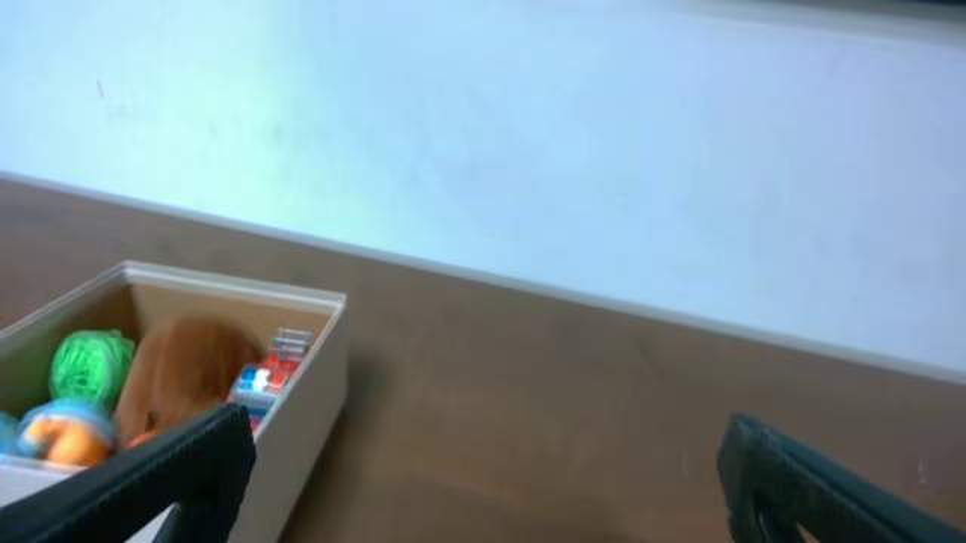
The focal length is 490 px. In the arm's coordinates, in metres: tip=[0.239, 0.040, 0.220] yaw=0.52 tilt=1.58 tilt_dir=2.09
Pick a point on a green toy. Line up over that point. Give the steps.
Green toy: at (95, 353)
Spot straight below the gripper: below the image
Error right in the image ≈ -0.244 m
Error up in the image ≈ 0.195 m
Image right, in the arm's axes = (cos(yaw), sin(yaw)) = (cos(0.52), sin(0.52)) = (0.868, 0.497)
Image up, in the arm's axes = (-sin(yaw), cos(yaw)) = (-0.497, 0.868)
Move = error right × image right + error up × image up = -0.244 × (0.868, 0.497) + 0.195 × (-0.497, 0.868) = (-0.309, 0.048) m
New position = tip + move = (0.239, 0.040) + (-0.309, 0.048) = (-0.070, 0.088) m
Distance to move = √((-0.309)² + 0.048²) = 0.313 m
Lined up before moving (within 0.02 m)? 0.313 ≥ 0.02, so no
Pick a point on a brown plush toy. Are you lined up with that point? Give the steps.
Brown plush toy: at (196, 352)
Spot straight below the gripper: below the image
Error right in the image ≈ -0.185 m
Error up in the image ≈ 0.207 m
Image right, in the arm's axes = (cos(yaw), sin(yaw)) = (cos(0.52), sin(0.52)) = (0.868, 0.497)
Image up, in the arm's axes = (-sin(yaw), cos(yaw)) = (-0.497, 0.868)
Move = error right × image right + error up × image up = -0.185 × (0.868, 0.497) + 0.207 × (-0.497, 0.868) = (-0.263, 0.088) m
New position = tip + move = (0.239, 0.040) + (-0.263, 0.088) = (-0.024, 0.128) m
Distance to move = √((-0.263)² + 0.088²) = 0.277 m
Lined up (within 0.02 m)? 0.277 ≥ 0.02, so no
